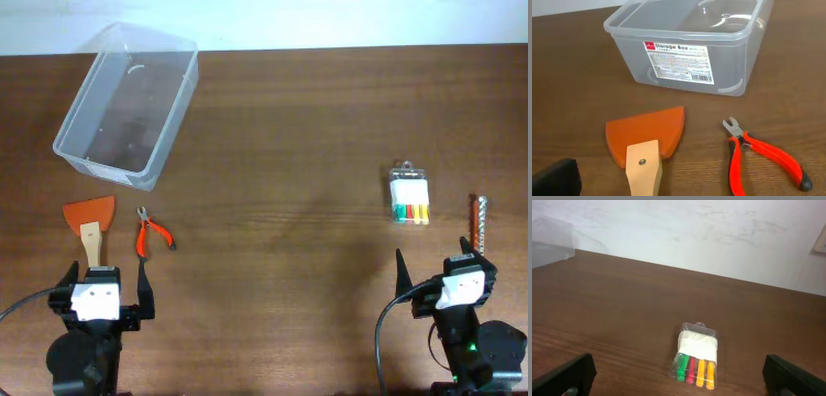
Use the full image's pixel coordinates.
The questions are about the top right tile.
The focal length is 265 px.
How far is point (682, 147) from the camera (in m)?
0.293
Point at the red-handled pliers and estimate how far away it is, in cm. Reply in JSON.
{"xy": [772, 153], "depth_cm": 26.0}
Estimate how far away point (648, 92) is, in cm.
37.0
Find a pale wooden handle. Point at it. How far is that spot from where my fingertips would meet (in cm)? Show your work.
Where the fingertips would meet: at (704, 171), depth ≈ 9.5 cm
Pale wooden handle: at (644, 179), depth ≈ 25.2 cm
Ahead = object depth − fingertip depth = 25.2 − 9.5 = 15.7 cm
Right of the fingertips ≈ -5.9 cm
Down from the fingertips ≈ 6.3 cm
Total distance = √(ahead² + right² + down²) = √(15.7² + (-5.9)² + 6.3²) = 17.9 cm
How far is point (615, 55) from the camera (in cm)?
45.9
